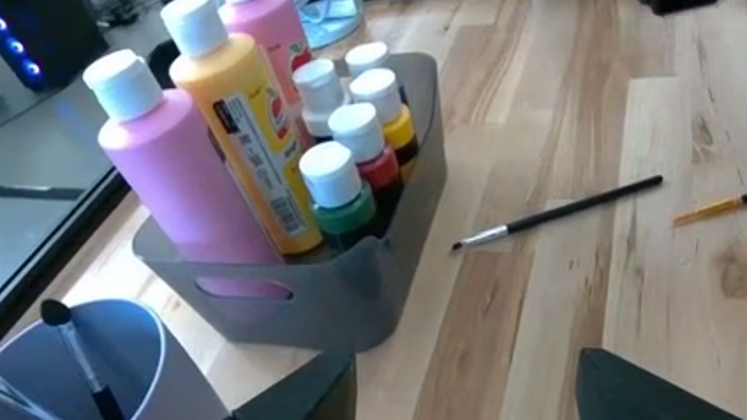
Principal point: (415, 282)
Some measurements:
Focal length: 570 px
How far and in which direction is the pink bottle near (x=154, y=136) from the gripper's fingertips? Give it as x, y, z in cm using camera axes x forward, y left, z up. [15.2, 13.0, 8.6]
